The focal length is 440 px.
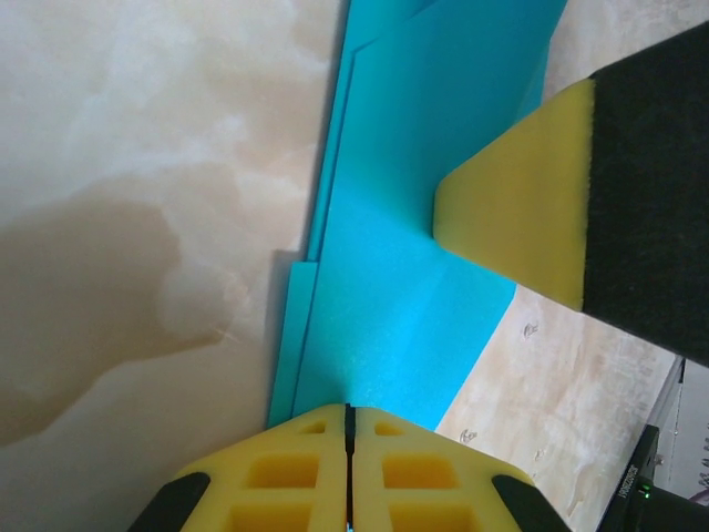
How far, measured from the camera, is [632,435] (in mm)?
377

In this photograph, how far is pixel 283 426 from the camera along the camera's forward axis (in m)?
0.080

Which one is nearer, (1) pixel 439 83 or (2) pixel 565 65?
(1) pixel 439 83

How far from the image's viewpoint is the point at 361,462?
0.067 m

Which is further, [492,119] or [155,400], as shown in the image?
[492,119]

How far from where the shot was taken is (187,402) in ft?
0.233

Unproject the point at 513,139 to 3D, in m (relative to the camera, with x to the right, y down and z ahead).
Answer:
(0.028, -0.022, 0.074)

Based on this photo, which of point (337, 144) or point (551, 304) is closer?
point (337, 144)

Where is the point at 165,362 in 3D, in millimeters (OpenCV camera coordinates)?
(-28, 14, 67)

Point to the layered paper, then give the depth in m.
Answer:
(410,277), 0.106 m

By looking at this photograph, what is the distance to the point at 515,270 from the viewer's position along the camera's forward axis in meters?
0.073

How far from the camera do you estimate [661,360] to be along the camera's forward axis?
443 millimetres

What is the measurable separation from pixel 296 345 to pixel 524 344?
0.389 feet

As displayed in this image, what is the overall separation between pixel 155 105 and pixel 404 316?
0.071 m

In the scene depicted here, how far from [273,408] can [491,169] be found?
0.061 metres

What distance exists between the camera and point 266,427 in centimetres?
8.4

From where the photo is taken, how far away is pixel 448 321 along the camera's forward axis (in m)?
0.122

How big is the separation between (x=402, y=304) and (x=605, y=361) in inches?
9.02
